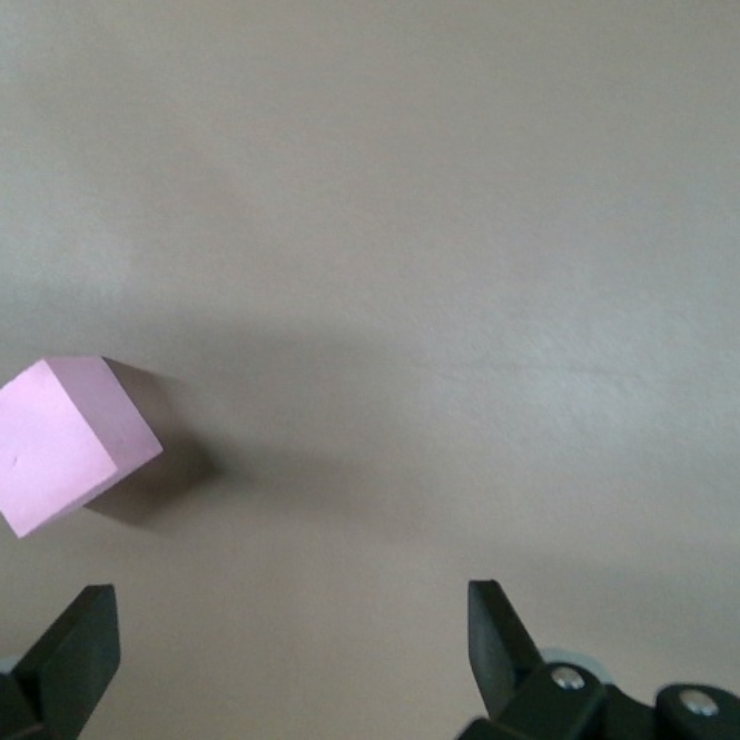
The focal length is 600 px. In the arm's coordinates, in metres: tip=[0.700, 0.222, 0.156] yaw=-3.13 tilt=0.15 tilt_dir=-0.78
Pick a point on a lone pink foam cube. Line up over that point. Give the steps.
Lone pink foam cube: at (53, 443)
Where the gripper would land: (341, 479)
Gap right in the picture ~ -0.126 m
Gap up in the picture ~ 0.028 m
Picture right, in the arm's axes = (cos(yaw), sin(yaw)) = (cos(-3.13), sin(-3.13)) = (-1.000, -0.012)
Picture up, in the arm's axes = (-sin(yaw), cos(yaw)) = (0.012, -1.000)
Move = gap right * picture right + gap up * picture up = -0.126 * (-1.000, -0.012) + 0.028 * (0.012, -1.000) = (0.126, -0.026) m
Target = tip + move = (0.700, 0.222) + (0.126, -0.026) = (0.826, 0.196) m
Distance to move = sqrt(0.126**2 + (-0.026)**2) = 0.129 m
Lined up to begin with (within 0.02 m)? 0.129 >= 0.02, so no
